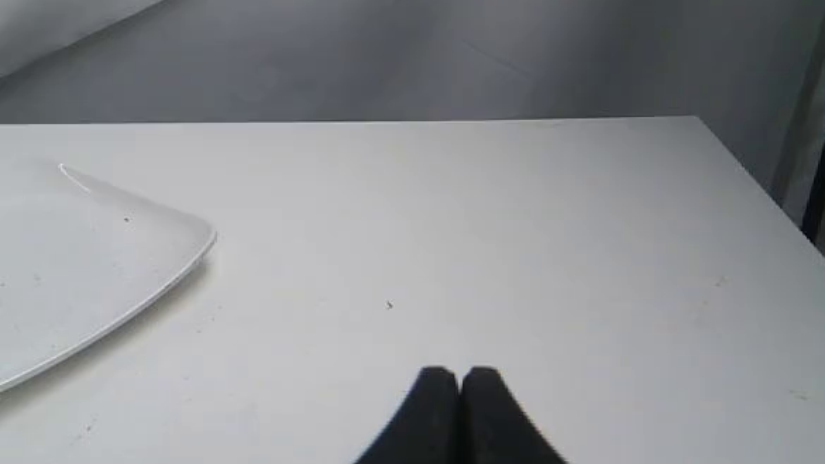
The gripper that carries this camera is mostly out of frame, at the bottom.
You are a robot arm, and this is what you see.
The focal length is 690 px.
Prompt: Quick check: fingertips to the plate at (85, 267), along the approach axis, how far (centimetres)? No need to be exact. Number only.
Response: 32

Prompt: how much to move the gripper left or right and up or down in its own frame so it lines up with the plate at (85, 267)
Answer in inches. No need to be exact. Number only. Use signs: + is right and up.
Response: -9, -3

